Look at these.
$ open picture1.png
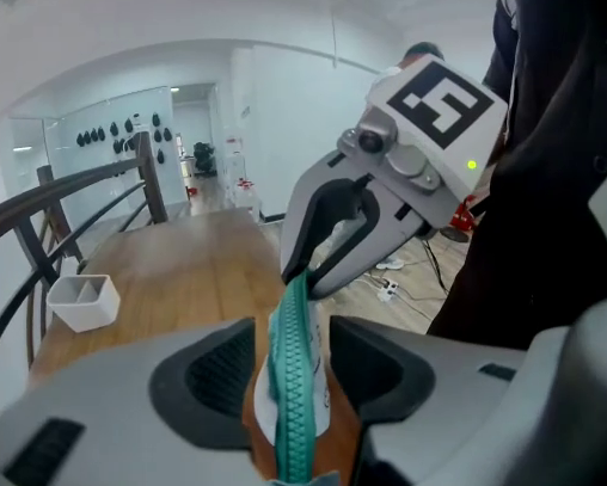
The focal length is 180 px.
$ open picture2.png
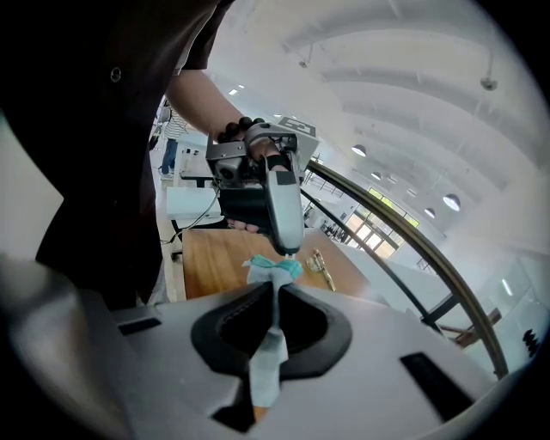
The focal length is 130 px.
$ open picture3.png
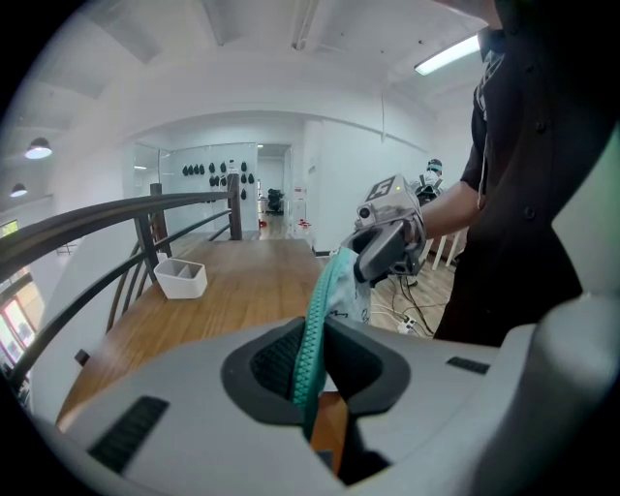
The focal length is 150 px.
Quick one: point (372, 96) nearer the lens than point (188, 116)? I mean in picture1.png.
Yes
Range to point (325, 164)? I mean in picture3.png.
1.9 m
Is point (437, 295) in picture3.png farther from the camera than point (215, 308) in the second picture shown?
Yes
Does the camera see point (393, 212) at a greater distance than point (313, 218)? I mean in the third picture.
No
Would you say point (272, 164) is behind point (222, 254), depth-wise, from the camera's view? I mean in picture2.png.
No
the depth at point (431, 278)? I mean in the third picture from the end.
1.5 m
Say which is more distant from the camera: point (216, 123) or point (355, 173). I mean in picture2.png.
Point (355, 173)
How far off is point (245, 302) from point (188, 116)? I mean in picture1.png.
4.9 m
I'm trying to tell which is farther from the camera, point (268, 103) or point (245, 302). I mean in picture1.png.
Point (268, 103)
